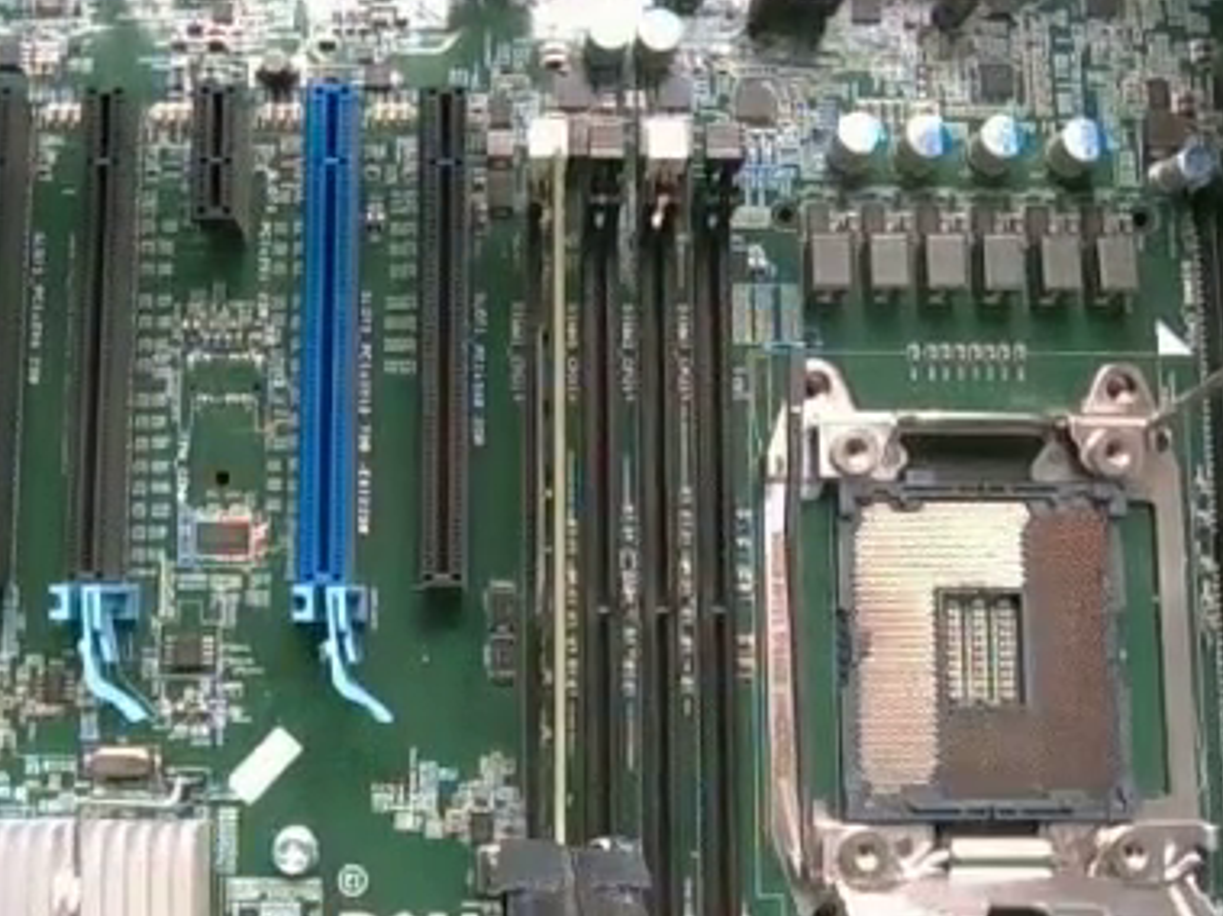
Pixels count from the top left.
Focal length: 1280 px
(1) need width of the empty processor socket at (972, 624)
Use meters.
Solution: About 0.048 meters across.
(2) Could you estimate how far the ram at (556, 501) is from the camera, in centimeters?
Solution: I'd estimate 22.6 centimeters.
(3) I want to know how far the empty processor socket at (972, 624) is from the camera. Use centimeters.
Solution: Depth: 22.5 centimeters.
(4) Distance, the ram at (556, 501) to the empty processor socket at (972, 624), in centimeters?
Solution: 7.7 centimeters
